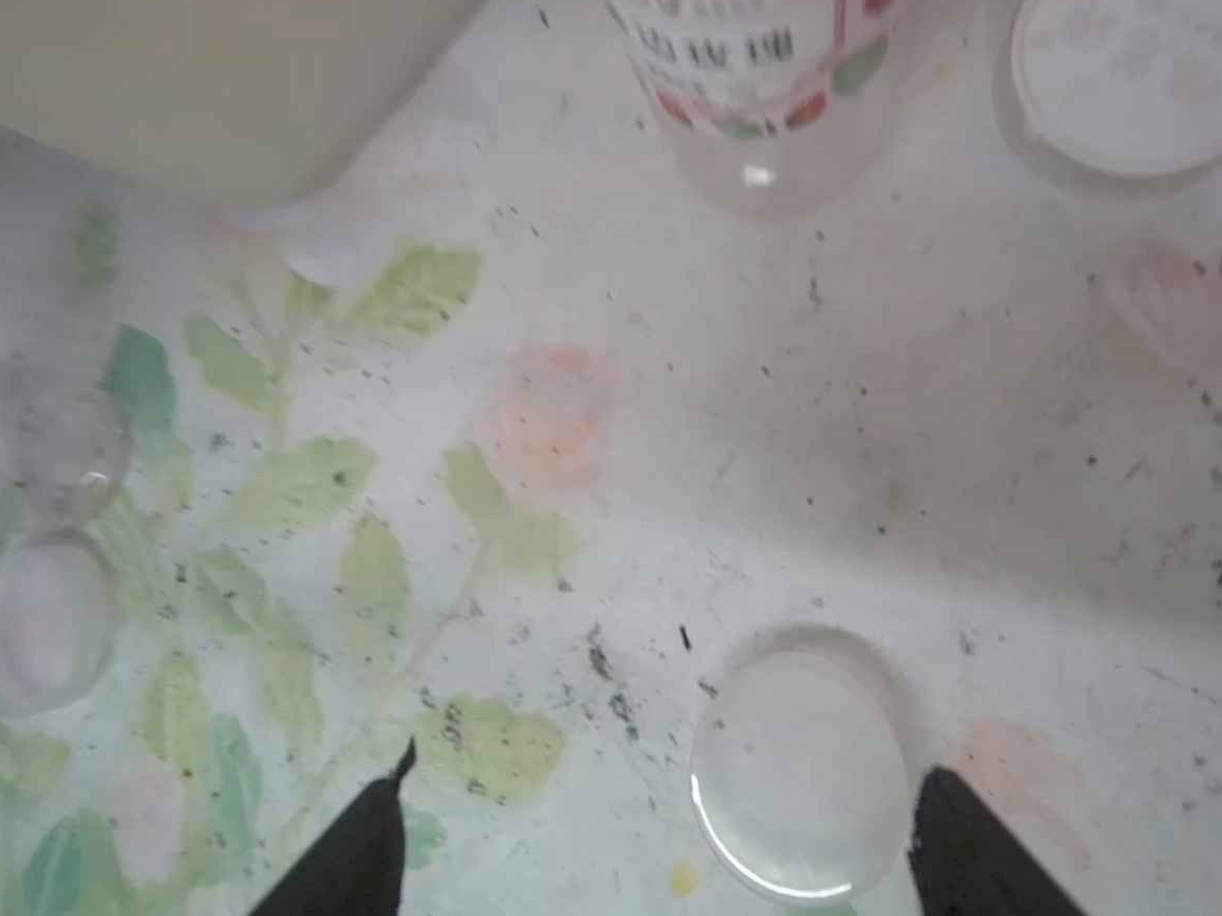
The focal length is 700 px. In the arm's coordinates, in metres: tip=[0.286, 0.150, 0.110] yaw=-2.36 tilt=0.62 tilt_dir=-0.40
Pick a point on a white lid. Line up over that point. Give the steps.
White lid: pixel (1156, 43)
Going straight down, the gripper lands at: (754, 644)
Offset right in the picture ≈ 0.102 m
Offset up in the picture ≈ 0.144 m
Picture right, in the arm's axes = (cos(yaw), sin(yaw)) = (cos(-2.36), sin(-2.36)) = (-0.710, -0.704)
Picture up, in the arm's axes = (-sin(yaw), cos(yaw)) = (0.704, -0.710)
Move = offset right × picture right + offset up × picture up = 0.102 × (-0.710, -0.704) + 0.144 × (0.704, -0.710) = (0.029, -0.174) m
Goal = tip + move = (0.286, 0.150) + (0.029, -0.174) = (0.315, -0.024) m
Distance to move = √(0.029² + (-0.174)²) = 0.176 m
Lined up to begin with (within 0.02 m)? 0.176 ≥ 0.02, so no
